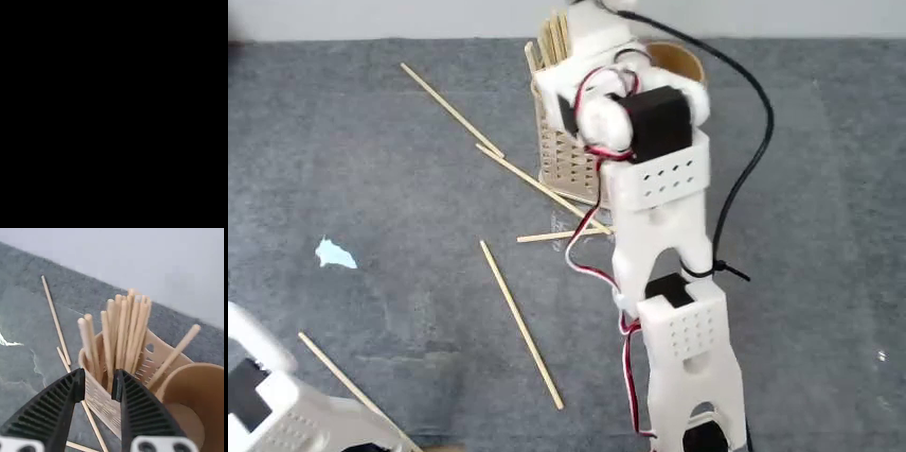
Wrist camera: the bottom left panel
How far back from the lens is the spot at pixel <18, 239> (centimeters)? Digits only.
44.9
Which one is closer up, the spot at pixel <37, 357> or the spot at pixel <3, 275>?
spot at pixel <37, 357>
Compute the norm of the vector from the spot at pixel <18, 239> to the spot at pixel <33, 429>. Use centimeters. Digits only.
48.0
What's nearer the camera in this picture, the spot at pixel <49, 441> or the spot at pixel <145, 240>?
spot at pixel <49, 441>
